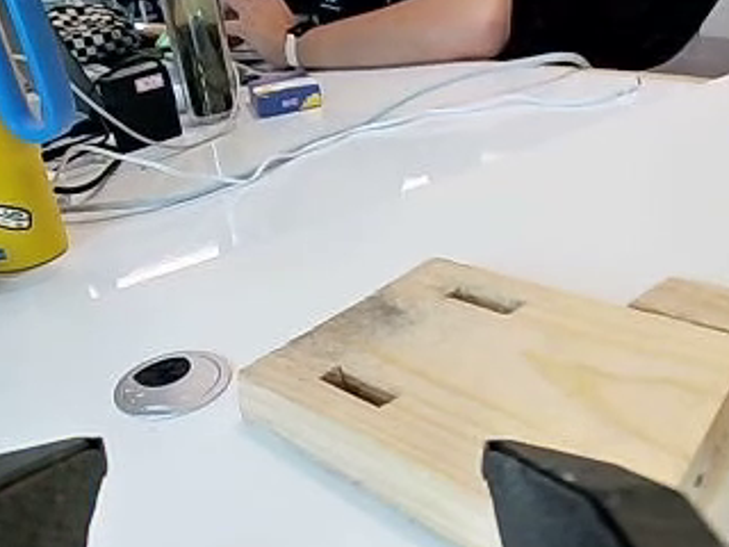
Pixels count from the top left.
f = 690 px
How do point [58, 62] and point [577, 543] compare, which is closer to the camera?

Point [577, 543]

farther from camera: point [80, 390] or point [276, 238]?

Point [276, 238]

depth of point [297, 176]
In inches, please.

Approx. 24.1 inches

